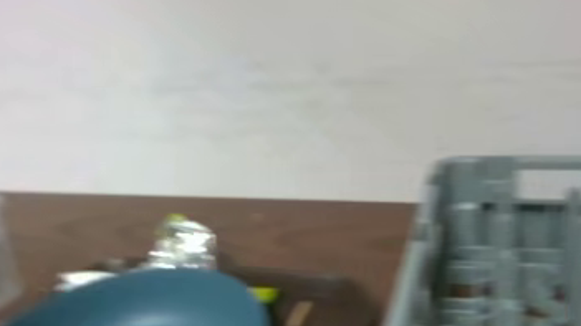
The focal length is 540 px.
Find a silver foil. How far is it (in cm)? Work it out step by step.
Pixel: (184, 247)
Edges: (157, 240), (216, 242)
Span in the image = sqrt((216 - 157)^2 + (242 - 240)^2) = 59 px
True span: about 5.8 cm
Distance from the camera = focal length * true span / span in the image = 540 * 5.8 / 59 = 53.1 cm
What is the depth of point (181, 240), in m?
0.502
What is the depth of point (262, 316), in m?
0.359
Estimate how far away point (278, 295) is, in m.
0.470
